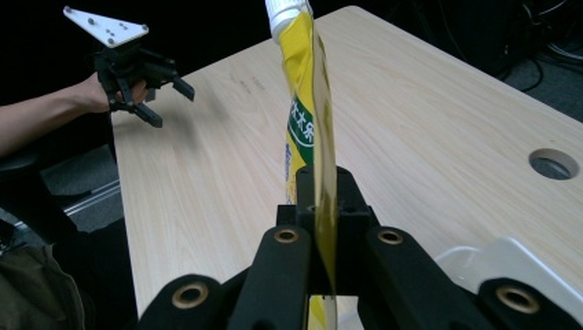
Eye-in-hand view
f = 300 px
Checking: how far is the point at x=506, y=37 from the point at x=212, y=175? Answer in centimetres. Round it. Close to 146 cm.
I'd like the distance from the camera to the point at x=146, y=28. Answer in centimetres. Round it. That's 43 cm.
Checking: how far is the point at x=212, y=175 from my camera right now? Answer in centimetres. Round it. Roughly 45 cm from the viewpoint.
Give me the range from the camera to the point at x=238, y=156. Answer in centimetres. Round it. That's 47 cm.
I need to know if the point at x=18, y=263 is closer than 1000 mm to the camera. Yes.
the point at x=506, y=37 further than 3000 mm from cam No.
